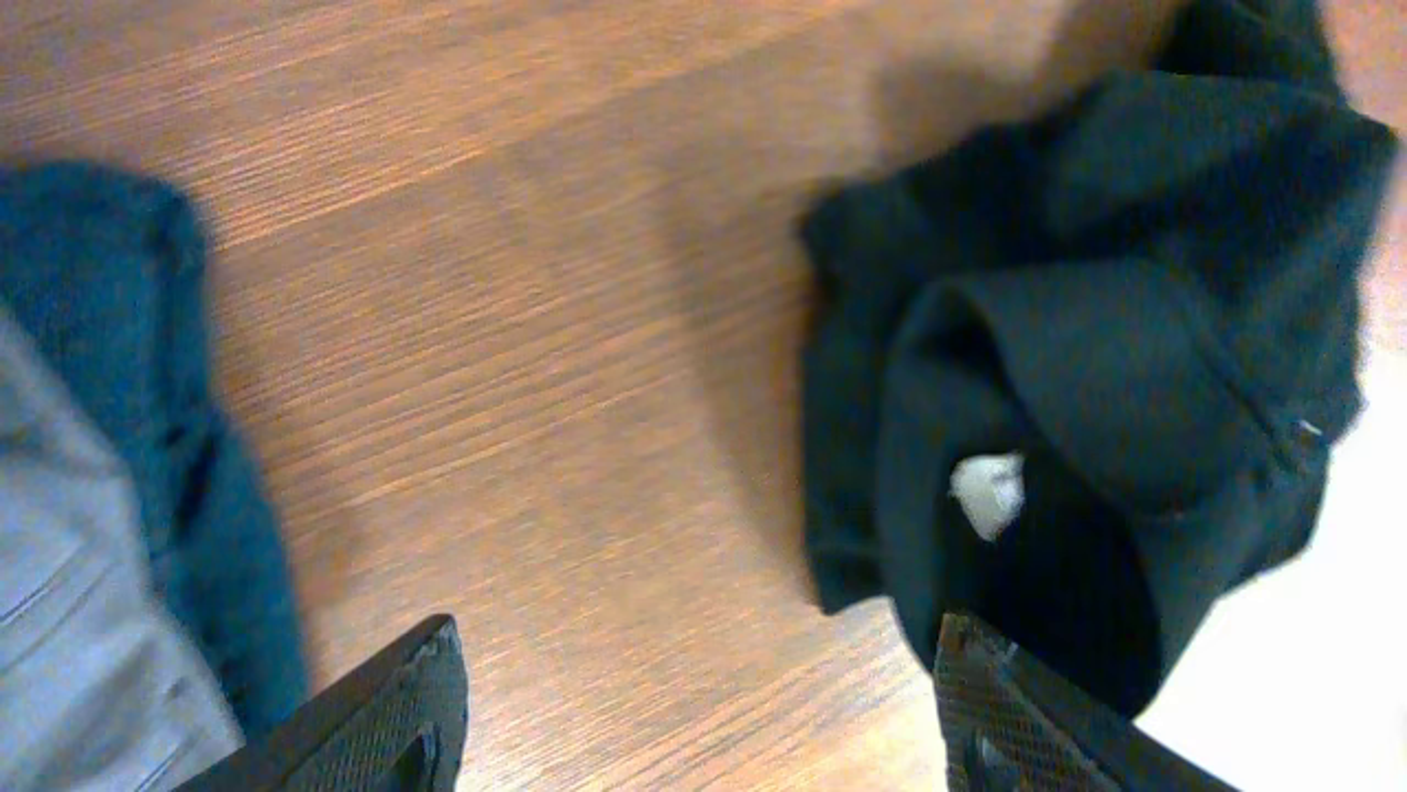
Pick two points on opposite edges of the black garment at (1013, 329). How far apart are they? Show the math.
Real span ≈ 18.8 cm
Edge pixels: (829, 302), (1354, 379)
Apparent span = √((1354 − 829)² + (379 − 302)²) = 531 px
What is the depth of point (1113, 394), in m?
0.230
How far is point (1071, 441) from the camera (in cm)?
23.2
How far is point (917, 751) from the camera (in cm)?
31.8
